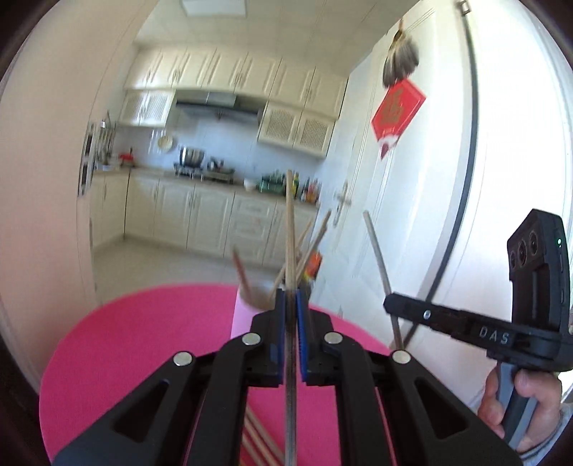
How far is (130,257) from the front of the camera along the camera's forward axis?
168.7 cm

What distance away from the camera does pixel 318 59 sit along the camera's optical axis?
5.535ft

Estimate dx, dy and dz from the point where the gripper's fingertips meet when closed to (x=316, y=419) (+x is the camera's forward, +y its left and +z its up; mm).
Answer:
(67, -34, -180)

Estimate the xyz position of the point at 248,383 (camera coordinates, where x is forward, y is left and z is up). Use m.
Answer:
(0.066, 0.014, -0.051)

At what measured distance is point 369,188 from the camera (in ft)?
2.829

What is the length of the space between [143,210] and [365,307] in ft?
7.257

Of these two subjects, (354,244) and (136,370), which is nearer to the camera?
(136,370)

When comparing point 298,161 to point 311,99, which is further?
point 298,161

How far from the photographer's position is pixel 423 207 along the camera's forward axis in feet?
1.599

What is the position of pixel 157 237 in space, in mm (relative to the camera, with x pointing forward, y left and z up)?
(2035, 1370, 21)

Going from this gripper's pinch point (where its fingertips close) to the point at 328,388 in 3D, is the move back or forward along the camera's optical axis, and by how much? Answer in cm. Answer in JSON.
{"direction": "forward", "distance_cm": 12.1}

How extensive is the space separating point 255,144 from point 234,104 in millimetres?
537

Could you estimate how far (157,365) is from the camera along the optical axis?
0.212m

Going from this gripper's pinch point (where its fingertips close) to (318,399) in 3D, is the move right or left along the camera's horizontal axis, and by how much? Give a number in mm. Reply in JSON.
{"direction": "right", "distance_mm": 40}

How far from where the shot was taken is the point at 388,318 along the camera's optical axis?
554 millimetres

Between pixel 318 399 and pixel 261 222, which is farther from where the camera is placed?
pixel 261 222

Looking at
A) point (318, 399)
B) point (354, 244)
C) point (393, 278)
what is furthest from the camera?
point (354, 244)

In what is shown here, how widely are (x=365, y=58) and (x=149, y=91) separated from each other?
235.0cm

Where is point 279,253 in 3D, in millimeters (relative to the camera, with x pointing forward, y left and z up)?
(2204, 81, -144)

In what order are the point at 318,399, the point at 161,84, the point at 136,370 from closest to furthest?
the point at 136,370 → the point at 318,399 → the point at 161,84

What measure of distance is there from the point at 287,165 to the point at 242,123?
72.3 centimetres

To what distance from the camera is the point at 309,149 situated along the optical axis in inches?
85.73

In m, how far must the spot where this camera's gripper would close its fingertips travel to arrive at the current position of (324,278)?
1.076

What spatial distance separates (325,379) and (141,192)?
7.919 feet

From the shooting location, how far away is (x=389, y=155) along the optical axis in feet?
2.358

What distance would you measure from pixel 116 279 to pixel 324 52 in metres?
2.721

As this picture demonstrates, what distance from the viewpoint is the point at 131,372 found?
7.07 inches
